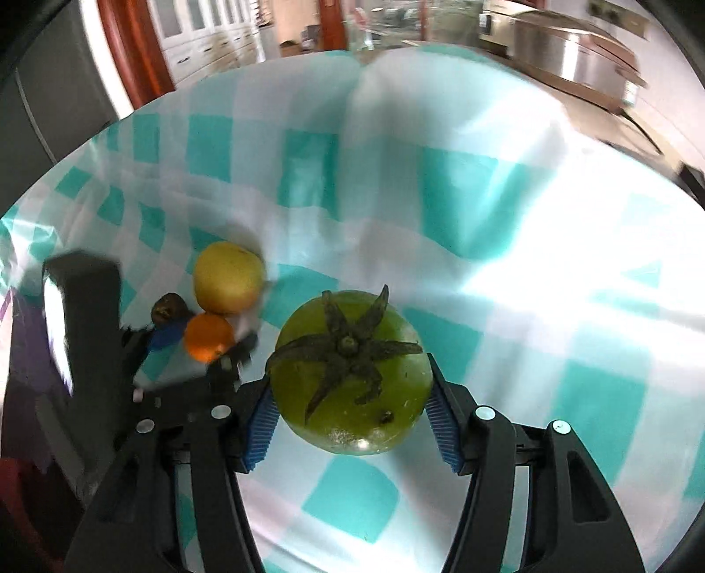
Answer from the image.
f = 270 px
1. What's the as-the-crow-flies distance from point [481, 377] to point [243, 480] in inches?
6.9 inches
2. Point [269, 236] vs point [352, 142]: is the first one farther from the camera? (Y/N)
Y
3. Depth to point [481, 377], please. Report lengths in inches.
5.4 inches
4. I want to know how far point [243, 480] is from the camera. Report lengths in inches.
5.9 inches
5. depth from camera for point [305, 159]
Report lengths in inches.
5.9 inches
6. As seen in the photo, which lies farther from the camera: point [492, 417] or point [380, 245]?
Point [380, 245]
7. How far are point [305, 159] and point [492, 417] from each other in inches?
6.3 inches
